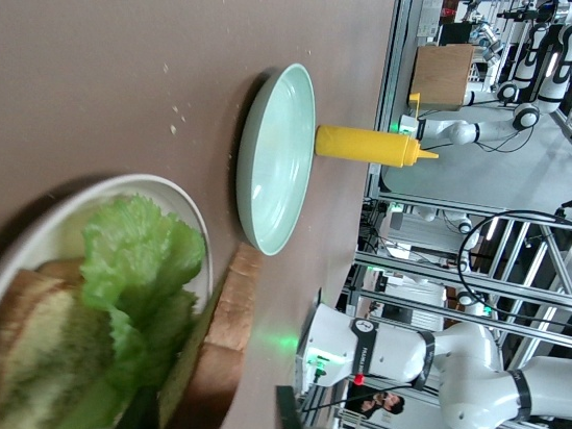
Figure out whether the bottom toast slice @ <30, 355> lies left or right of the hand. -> Left.
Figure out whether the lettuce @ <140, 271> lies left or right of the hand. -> Left.
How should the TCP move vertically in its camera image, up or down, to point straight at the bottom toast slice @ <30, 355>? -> Up.
